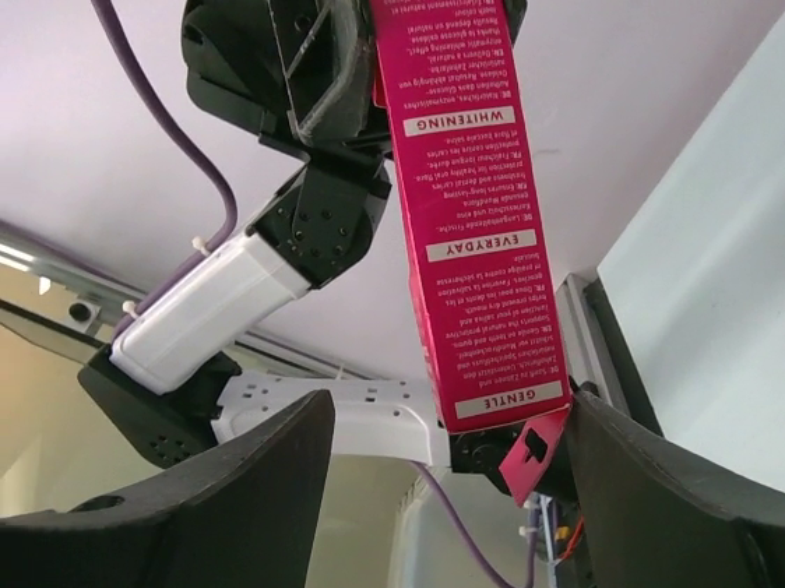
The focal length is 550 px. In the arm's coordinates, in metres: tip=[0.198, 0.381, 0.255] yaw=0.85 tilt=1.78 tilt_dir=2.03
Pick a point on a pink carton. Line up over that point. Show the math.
Pink carton: pixel (479, 268)
Spot straight below the gripper: (534, 439)
Gap right in the picture ≈ 0.037 m, after correcting for the viewing angle (in raw pixels, the point is left of the landing spot)
Gap up in the picture ≈ -0.002 m
Picture right, in the arm's axes = (cos(yaw), sin(yaw)) = (cos(0.85), sin(0.85)) = (0.660, 0.751)
Picture up, in the arm's axes = (-sin(yaw), cos(yaw)) = (-0.751, 0.660)
Move = gap right × picture right + gap up × picture up = 0.037 × (0.660, 0.751) + (-0.002) × (-0.751, 0.660) = (0.026, 0.026) m
Target = tip + move = (0.198, 0.381) + (0.026, 0.026) = (0.224, 0.407) m
Length of the move = √(0.026² + 0.026²) = 0.037 m
Lined up before the move (within 0.02 m)? 0.037 ≥ 0.02, so no
